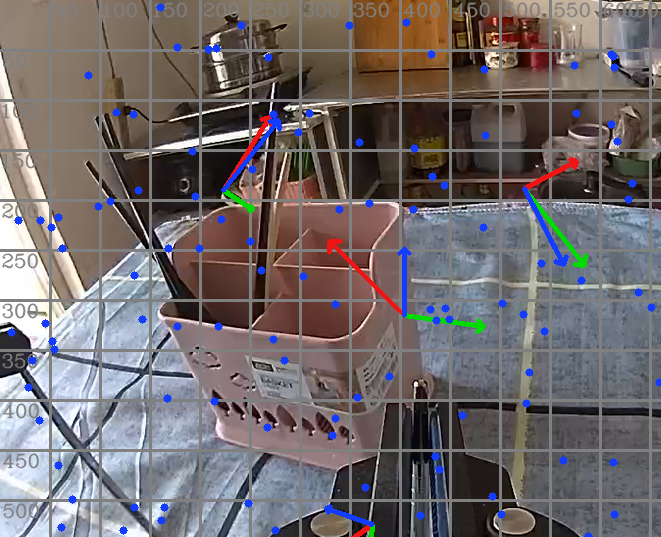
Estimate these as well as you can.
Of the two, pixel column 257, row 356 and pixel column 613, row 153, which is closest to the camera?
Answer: pixel column 257, row 356
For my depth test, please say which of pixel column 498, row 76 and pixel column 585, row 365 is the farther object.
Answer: pixel column 498, row 76
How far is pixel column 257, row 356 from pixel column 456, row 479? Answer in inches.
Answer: 8.9
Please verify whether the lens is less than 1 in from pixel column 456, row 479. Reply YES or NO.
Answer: NO
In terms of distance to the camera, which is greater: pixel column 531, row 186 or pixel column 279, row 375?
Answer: pixel column 531, row 186
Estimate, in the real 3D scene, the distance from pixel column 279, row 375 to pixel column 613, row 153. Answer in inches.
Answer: 54.4
